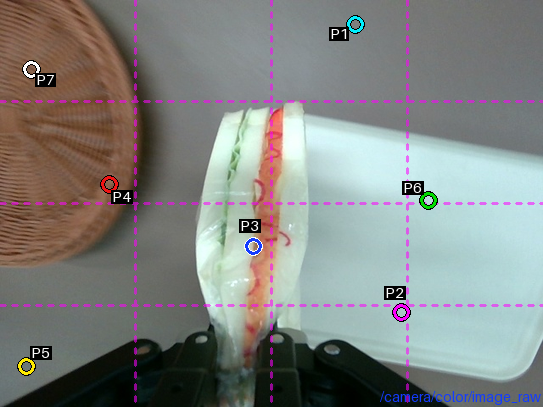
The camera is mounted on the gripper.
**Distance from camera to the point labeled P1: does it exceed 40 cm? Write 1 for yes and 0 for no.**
0

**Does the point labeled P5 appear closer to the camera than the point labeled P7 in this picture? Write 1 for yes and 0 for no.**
0

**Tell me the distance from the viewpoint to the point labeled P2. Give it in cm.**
38.7

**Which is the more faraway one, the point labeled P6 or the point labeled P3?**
point labeled P6

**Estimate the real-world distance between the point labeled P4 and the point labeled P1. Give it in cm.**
27.8

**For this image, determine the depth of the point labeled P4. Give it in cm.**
30.6

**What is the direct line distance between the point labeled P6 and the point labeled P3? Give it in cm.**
28.0

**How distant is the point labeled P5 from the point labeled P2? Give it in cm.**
48.7

